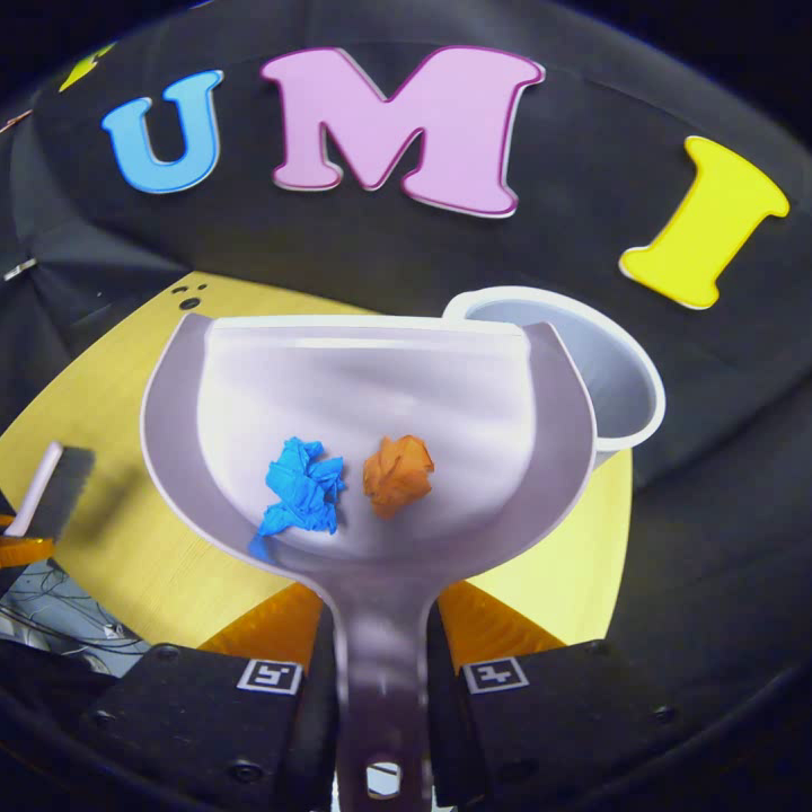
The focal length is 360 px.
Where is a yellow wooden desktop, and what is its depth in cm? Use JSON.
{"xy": [106, 518], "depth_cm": 40.2}
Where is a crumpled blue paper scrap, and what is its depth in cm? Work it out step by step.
Pixel: (299, 486)
Opposite edges: (266, 485), (340, 494)
Apparent span = √((340 − 266)² + (494 − 485)²) = 75 px
True span ≈ 3.5 cm
Depth = focal length × true span / apparent span = 360 × 3.5 / 75 = 16.8 cm
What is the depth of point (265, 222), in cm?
52.5
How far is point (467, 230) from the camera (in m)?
0.419
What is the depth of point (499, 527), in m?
0.144
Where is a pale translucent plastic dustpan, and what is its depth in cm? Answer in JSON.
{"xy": [377, 406], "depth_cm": 18.6}
